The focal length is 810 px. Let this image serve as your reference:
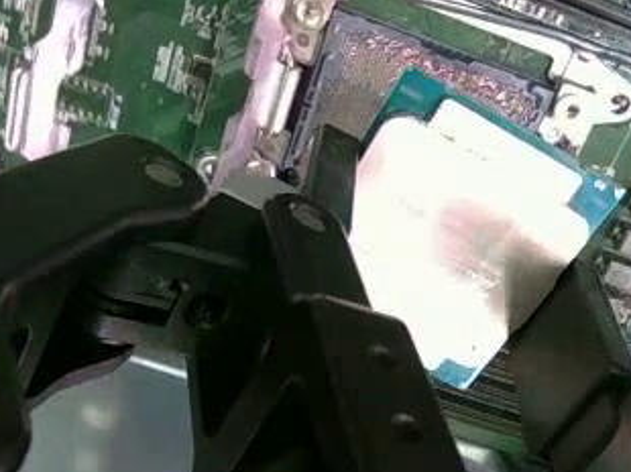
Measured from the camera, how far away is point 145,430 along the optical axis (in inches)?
8.92

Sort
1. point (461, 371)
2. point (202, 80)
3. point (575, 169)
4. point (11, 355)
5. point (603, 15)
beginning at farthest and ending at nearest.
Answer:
point (202, 80), point (603, 15), point (461, 371), point (575, 169), point (11, 355)

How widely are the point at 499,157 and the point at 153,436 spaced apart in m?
0.13

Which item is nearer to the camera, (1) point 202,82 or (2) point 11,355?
(2) point 11,355

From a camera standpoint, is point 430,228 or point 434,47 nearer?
point 430,228

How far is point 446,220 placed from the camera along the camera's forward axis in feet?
0.48

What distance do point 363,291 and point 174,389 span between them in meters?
0.15

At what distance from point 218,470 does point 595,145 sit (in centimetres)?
15.1

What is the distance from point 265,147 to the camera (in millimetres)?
216

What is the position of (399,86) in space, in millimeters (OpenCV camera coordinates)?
(15, -25, 139)

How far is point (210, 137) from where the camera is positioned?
0.731 ft

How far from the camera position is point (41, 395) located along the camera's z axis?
10.1 cm

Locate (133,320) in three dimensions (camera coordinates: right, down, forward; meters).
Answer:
(-0.024, 0.011, 0.108)

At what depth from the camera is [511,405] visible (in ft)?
0.81

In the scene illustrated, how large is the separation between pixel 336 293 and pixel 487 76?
0.12m

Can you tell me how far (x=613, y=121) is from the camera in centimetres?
20.6

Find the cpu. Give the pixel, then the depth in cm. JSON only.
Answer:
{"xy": [463, 232], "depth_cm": 14.8}

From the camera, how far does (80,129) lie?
227mm
